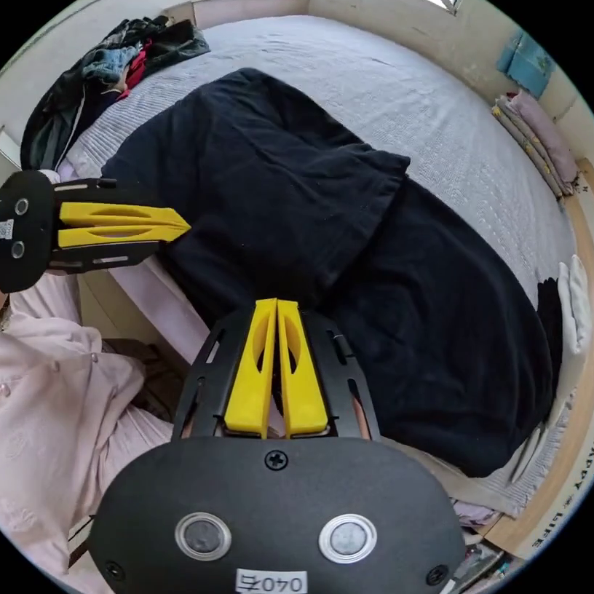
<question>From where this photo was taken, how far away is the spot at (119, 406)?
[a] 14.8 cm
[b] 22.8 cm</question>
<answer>b</answer>
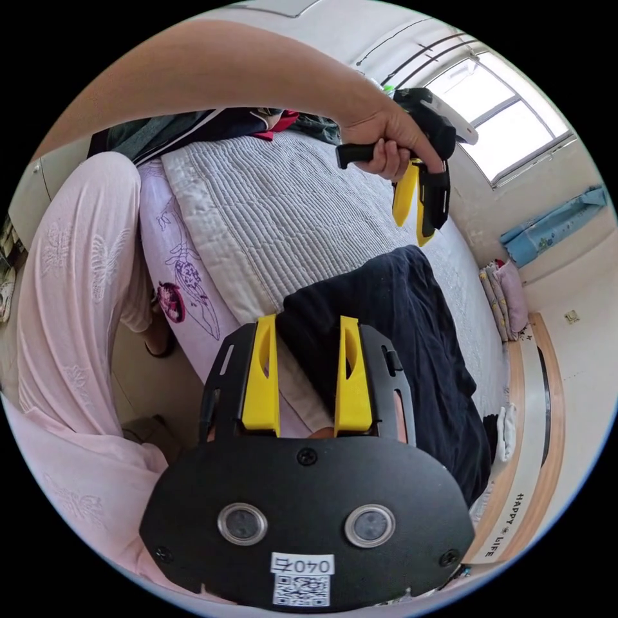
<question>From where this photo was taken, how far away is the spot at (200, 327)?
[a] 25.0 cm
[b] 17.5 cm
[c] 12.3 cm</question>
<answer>b</answer>
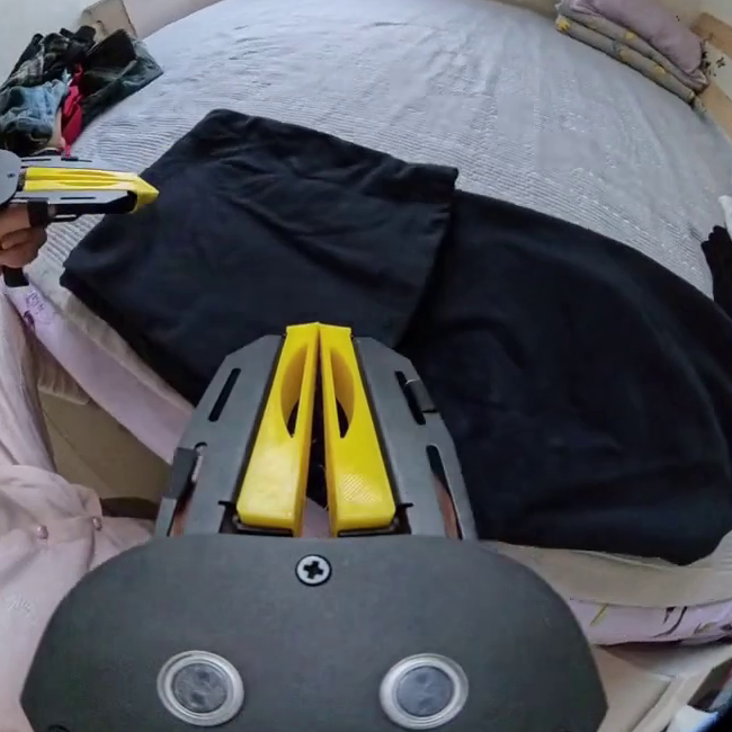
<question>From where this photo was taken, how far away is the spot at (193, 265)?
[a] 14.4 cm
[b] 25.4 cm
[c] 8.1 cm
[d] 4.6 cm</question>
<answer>b</answer>
